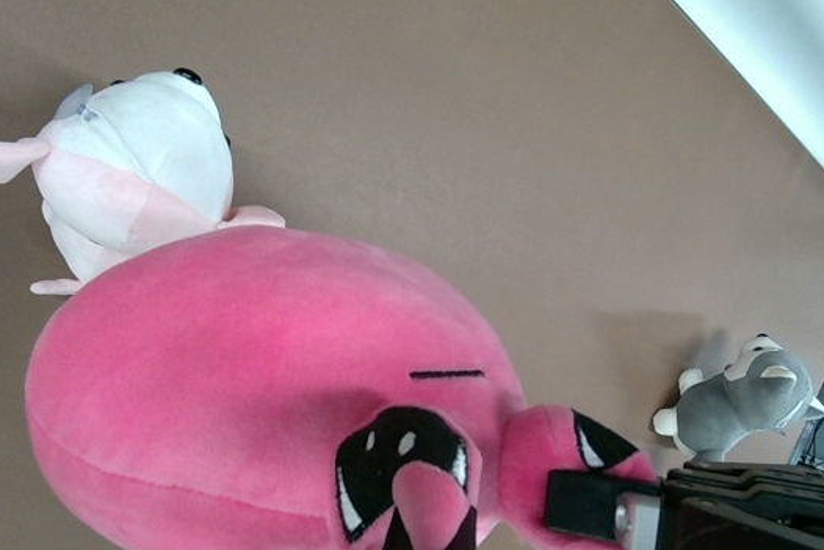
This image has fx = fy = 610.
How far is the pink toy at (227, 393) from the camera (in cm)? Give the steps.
Physical size ≈ 16.8 cm
Opposite edges: (41, 338), (542, 487)
Size in pixels = √((542 - 41)² + (487 - 338)²) = 523 px
Depth = focal length · physical size / size in pixels = 610 · 16.8 / 523 = 19.6 cm
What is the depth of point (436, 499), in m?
0.145
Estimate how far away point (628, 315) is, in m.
0.798
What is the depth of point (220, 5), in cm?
46.5
